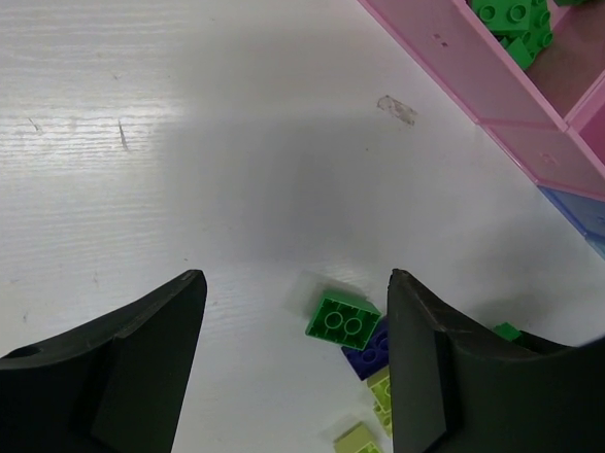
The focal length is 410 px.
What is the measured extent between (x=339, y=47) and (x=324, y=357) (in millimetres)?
221

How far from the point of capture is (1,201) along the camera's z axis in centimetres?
23.0

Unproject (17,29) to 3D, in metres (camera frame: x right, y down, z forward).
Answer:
(-0.150, -0.103, 0.211)

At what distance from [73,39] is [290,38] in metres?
0.119

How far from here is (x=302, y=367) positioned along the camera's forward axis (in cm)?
31.0

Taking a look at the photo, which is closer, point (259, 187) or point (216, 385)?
point (259, 187)

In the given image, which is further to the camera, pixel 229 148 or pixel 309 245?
pixel 309 245

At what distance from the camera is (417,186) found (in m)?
0.290

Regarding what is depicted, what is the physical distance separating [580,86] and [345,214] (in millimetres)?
153

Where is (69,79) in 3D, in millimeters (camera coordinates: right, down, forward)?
(-129, -81, 222)

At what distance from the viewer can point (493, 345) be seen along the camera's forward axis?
8.0 centimetres

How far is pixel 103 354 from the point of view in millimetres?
80

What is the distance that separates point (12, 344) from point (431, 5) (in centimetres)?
31.5

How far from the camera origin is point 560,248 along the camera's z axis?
337 mm

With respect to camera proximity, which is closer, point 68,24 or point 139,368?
point 139,368

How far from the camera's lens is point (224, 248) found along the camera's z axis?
269 mm

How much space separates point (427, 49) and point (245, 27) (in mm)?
108

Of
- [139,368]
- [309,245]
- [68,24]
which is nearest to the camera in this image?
[139,368]

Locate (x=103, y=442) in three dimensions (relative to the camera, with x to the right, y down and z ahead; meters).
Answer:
(-0.040, 0.043, 0.079)

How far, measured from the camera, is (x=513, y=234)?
1.055 ft

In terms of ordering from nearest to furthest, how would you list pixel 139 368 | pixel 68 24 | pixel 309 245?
1. pixel 139 368
2. pixel 68 24
3. pixel 309 245

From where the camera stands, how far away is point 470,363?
67 millimetres
